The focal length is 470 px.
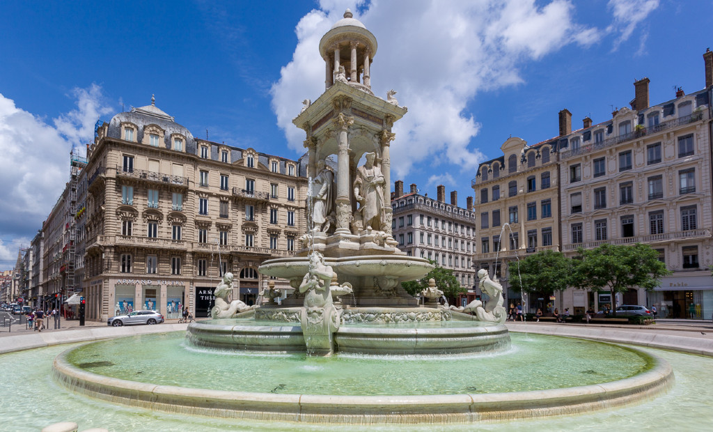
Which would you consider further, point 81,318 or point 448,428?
point 81,318

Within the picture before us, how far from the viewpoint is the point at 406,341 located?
893 cm

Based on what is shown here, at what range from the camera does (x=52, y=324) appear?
3903cm

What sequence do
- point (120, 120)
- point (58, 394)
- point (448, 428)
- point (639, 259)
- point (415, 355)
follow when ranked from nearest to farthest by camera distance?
point (448, 428) < point (58, 394) < point (415, 355) < point (639, 259) < point (120, 120)

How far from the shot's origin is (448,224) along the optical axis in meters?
79.6

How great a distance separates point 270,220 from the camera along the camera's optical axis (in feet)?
190

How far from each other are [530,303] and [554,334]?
38.7 m

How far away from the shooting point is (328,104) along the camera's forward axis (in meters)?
15.9

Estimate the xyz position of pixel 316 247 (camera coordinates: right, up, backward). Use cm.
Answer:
(-121, -96, -1434)

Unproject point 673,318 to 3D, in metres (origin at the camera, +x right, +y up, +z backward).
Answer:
(28.07, -9.03, -42.00)

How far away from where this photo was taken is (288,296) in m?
14.9

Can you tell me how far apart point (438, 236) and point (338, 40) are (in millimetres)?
62202

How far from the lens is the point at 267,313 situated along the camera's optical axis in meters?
12.0

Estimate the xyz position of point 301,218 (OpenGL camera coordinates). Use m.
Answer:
(-6.98, -0.31, -60.62)

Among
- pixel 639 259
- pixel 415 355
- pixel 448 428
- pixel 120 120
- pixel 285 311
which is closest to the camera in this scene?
pixel 448 428

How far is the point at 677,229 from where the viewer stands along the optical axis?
4278 cm

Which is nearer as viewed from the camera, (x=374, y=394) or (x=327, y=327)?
(x=374, y=394)

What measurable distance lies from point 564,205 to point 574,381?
1926 inches

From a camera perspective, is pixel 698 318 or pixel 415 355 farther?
pixel 698 318

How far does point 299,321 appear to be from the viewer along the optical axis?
1070 cm

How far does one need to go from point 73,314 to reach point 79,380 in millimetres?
55165

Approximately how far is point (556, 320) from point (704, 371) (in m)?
26.1

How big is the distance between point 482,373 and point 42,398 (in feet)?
21.5
